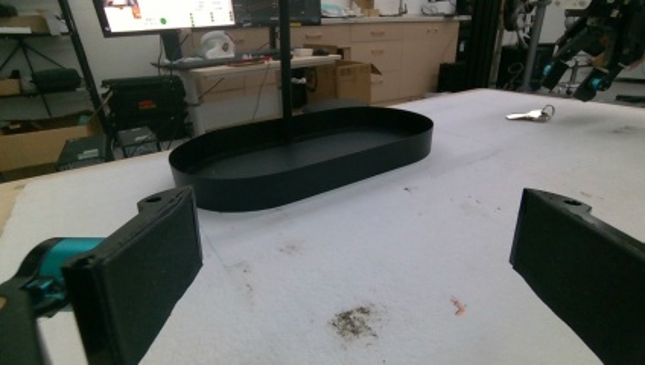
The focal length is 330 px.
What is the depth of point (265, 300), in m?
0.18
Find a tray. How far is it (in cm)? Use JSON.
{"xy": [256, 166], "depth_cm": 35.2}
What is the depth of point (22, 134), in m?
1.86
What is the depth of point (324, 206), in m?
0.27
